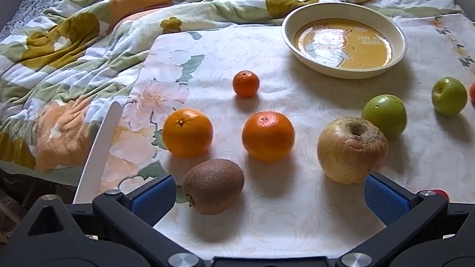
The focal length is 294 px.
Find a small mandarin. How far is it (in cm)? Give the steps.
Pixel: (246, 84)
Edge pixels: (246, 69), (246, 98)
Size in the image = 98 - 69 = 29 px
Real size ≈ 3.7 cm
Depth = focal length · real size / size in the image = 294 · 3.7 / 29 = 37.5 cm
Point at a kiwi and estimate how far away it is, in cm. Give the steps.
Pixel: (213, 186)
Edge pixels: (203, 162), (227, 208)
Size in the image = √((227 - 203)² + (208 - 162)²) = 52 px
Real size ≈ 5.1 cm
Depth = focal length · real size / size in the image = 294 · 5.1 / 52 = 28.8 cm
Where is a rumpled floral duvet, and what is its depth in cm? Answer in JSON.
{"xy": [113, 12], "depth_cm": 87.5}
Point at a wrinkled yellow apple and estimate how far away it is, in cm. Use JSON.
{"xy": [352, 149], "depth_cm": 26.0}
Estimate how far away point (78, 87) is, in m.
0.711
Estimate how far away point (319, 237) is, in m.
0.261
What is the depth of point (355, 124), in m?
0.287
